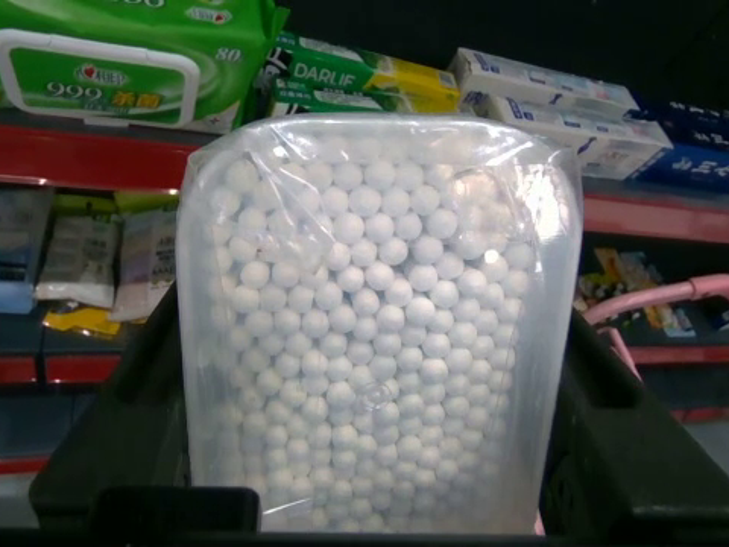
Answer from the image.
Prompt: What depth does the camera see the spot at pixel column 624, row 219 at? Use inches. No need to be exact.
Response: The camera is 22 inches from the spot at pixel column 624, row 219.

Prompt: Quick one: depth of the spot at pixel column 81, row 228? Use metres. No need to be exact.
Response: About 0.69 metres.

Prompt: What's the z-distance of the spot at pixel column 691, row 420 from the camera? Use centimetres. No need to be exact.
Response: About 152 centimetres.

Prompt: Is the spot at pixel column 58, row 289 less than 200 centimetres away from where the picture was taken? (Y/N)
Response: Y

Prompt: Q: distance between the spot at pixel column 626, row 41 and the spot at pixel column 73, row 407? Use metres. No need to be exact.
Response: Roughly 1.09 metres in a straight line.

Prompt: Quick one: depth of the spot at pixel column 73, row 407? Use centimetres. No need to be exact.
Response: 90 centimetres from the camera.

